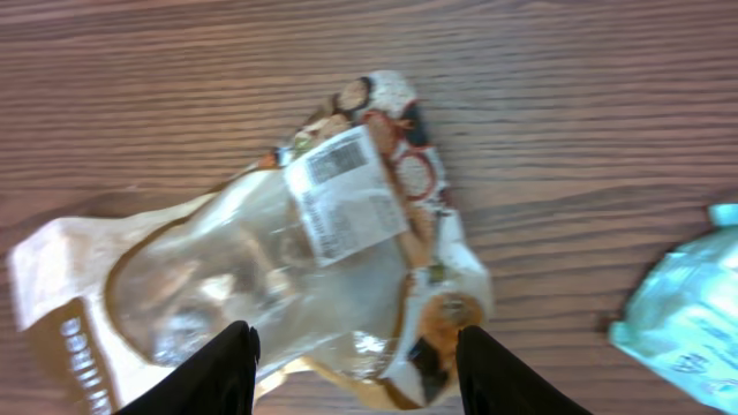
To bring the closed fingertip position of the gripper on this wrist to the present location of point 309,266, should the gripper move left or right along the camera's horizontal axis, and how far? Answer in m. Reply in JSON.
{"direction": "left", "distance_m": 0.022}

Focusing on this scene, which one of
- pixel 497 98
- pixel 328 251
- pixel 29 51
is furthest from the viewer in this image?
pixel 29 51

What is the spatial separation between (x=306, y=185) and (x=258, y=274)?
0.04 meters

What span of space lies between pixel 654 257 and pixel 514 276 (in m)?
0.06

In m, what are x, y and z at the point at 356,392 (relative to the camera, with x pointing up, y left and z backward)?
(-0.076, 0.004, -0.152)

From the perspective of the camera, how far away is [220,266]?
0.537 feet

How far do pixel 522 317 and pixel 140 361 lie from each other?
0.19 m

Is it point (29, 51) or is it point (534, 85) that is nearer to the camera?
point (534, 85)

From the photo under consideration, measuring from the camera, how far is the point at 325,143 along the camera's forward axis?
156 millimetres

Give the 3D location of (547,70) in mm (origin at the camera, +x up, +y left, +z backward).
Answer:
(60, -81, -165)

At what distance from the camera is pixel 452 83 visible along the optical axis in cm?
17.1

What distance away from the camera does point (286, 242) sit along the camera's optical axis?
153 mm

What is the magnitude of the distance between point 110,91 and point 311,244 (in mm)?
142

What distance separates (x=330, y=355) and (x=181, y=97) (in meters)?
0.15

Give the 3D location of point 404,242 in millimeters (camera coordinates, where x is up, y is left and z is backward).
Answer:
(-14, -15, -142)

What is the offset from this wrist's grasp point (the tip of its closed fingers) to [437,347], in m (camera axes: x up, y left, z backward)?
(-0.019, -0.027, -0.047)

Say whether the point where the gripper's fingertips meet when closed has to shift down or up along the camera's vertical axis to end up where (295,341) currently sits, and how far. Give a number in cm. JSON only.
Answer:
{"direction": "down", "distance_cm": 2.2}

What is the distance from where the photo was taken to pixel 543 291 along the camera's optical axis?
0.583 feet

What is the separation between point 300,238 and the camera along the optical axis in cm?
15.1

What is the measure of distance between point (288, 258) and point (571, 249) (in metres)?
0.13

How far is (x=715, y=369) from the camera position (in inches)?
5.95

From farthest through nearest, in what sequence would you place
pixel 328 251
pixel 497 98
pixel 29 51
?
pixel 29 51 > pixel 497 98 > pixel 328 251

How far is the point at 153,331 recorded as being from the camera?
0.18 m

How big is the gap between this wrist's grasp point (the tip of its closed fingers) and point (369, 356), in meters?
0.06

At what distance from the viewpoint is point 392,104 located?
16.1 centimetres

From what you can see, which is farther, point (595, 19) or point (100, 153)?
point (100, 153)
